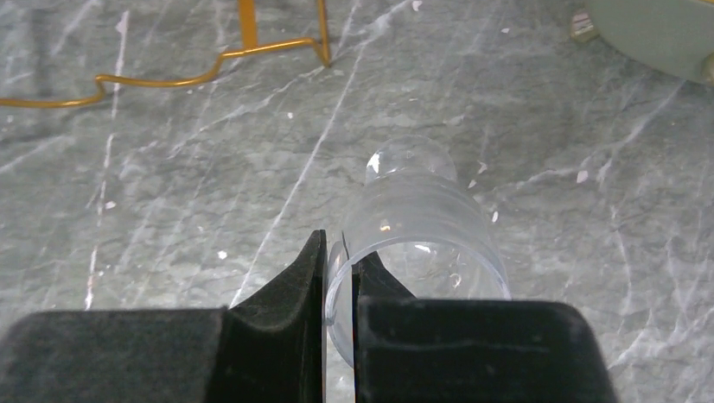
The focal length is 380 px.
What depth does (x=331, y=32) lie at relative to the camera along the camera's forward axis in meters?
0.317

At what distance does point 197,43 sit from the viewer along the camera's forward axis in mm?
328

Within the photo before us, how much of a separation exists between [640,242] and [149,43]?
44.2 centimetres

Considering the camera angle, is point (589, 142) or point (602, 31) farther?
point (589, 142)

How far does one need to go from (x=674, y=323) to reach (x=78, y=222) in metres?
0.496

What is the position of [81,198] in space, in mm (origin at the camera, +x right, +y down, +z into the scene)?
(-244, -2, 331)

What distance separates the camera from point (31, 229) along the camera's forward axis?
0.334 m

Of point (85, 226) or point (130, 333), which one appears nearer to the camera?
point (130, 333)

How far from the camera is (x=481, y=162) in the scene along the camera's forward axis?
0.300 metres

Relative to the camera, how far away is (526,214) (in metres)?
0.294

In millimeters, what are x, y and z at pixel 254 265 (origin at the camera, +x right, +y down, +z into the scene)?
(-85, 53, 313)

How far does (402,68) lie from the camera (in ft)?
1.015

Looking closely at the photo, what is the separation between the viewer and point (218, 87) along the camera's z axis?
32.4 centimetres

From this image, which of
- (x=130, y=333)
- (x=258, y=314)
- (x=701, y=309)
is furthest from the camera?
(x=701, y=309)

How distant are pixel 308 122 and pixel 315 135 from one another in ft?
0.041

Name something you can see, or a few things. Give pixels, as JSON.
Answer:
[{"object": "clear wine glass", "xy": [420, 227]}]

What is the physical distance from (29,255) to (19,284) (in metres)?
0.027

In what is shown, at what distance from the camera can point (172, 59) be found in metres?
0.329
